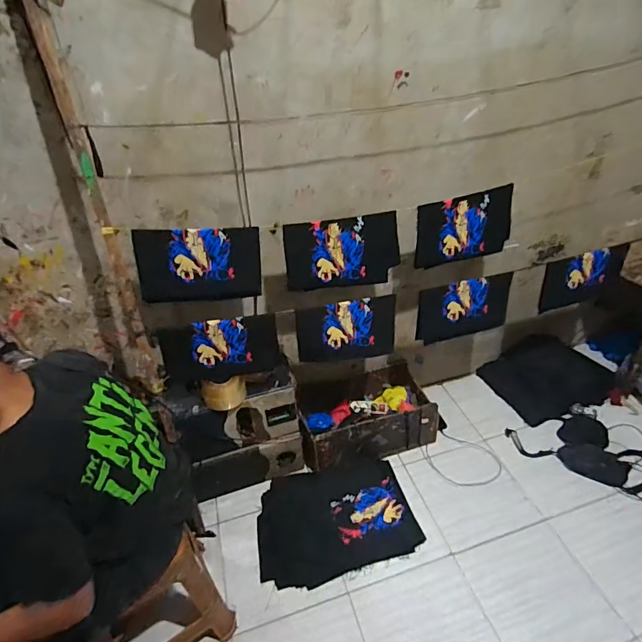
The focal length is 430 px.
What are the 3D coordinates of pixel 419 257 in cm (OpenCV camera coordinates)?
(38.6, -24.9, 166.1)

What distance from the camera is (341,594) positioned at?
1556 mm

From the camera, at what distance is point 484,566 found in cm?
164.6

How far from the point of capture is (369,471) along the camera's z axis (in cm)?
196.1

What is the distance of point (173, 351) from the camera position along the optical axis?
1.617m

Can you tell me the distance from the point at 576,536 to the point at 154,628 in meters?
1.629

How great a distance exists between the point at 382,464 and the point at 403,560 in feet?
1.469

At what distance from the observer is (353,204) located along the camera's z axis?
1.701m

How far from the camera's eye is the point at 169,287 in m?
1.407

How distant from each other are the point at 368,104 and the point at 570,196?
3.802ft

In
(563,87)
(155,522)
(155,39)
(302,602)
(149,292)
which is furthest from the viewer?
(563,87)

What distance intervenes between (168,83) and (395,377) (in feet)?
5.340

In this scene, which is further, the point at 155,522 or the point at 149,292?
the point at 149,292

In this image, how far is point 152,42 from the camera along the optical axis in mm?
1186

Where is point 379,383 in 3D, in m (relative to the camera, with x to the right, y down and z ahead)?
(0.308, 0.325, 2.228)

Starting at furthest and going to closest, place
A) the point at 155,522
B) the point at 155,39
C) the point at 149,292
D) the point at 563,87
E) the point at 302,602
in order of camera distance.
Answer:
the point at 563,87 → the point at 302,602 → the point at 149,292 → the point at 155,39 → the point at 155,522

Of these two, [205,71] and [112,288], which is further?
[112,288]

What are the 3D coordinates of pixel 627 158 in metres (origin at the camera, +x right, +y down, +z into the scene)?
(1.443, -0.764, 1.983)

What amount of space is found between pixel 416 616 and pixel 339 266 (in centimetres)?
124.8

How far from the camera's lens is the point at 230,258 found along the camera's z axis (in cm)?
142.0

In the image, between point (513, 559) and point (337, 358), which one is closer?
point (513, 559)

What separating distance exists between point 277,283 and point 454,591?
133.2 centimetres

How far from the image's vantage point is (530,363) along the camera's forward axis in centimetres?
237.8
